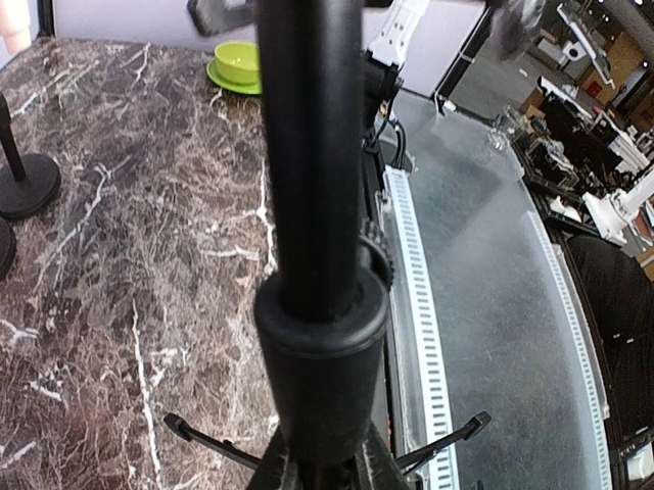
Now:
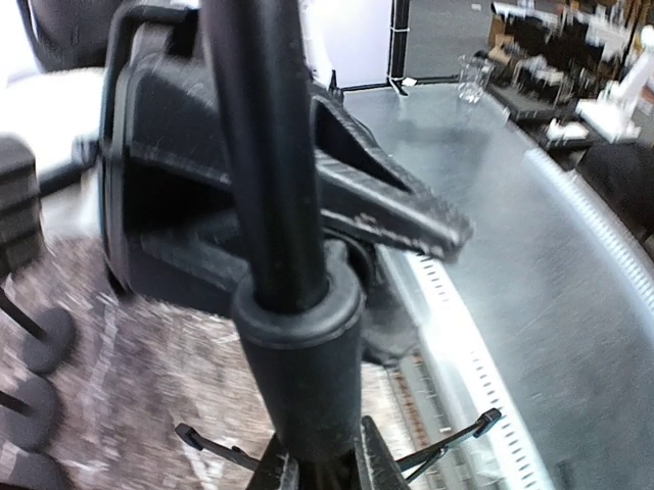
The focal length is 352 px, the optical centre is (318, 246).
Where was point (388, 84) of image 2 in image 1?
[432, 99]
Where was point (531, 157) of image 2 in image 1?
[530, 218]
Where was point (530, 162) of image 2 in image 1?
[528, 221]
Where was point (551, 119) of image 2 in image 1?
[556, 195]
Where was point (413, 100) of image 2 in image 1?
[447, 122]
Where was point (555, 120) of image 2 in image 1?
[559, 198]
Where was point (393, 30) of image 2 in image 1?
[460, 55]
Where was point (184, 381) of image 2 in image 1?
[155, 276]
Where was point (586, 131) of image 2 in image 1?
[581, 218]
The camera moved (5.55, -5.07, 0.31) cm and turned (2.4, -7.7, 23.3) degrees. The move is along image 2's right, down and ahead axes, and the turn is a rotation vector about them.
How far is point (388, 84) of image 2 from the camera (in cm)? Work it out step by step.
In image 1: (432, 99)
Lens distortion: too large to triangulate
Estimated depth ≈ 80.1 cm
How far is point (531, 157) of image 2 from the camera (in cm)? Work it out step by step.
In image 1: (530, 218)
Lens distortion: too large to triangulate
Estimated depth ≈ 61.3 cm
